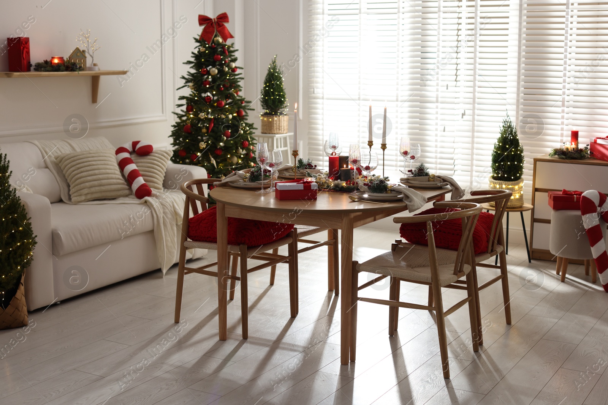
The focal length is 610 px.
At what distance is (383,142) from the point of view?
126 inches

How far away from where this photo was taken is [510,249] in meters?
5.00

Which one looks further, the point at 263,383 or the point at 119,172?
the point at 119,172

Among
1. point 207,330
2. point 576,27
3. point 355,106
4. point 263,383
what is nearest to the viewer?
point 263,383

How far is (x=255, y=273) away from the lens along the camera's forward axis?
4332 millimetres

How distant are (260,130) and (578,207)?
9.66 ft

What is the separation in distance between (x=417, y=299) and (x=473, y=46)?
2.47 meters

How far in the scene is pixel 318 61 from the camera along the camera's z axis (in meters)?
5.87

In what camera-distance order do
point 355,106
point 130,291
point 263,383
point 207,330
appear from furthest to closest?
point 355,106 > point 130,291 > point 207,330 > point 263,383

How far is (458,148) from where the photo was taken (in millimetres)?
5359

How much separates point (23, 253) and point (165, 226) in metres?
1.14

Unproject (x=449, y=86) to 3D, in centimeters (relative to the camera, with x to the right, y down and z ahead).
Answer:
(127, -101, 530)

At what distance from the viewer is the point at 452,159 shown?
5.39 m

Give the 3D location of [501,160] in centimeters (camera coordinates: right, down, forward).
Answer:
(152, -32, 468)

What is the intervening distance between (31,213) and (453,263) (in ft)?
7.49

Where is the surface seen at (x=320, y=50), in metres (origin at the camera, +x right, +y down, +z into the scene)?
(0.16, -1.46, 5.83)

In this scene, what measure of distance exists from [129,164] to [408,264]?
2.45 meters

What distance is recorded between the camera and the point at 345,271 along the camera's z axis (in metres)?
2.76

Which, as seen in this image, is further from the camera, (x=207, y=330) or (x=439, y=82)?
(x=439, y=82)

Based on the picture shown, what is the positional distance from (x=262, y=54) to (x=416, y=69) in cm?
161

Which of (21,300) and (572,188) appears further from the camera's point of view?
(572,188)

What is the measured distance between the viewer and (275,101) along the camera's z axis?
5.68 meters

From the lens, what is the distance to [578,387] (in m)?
2.62
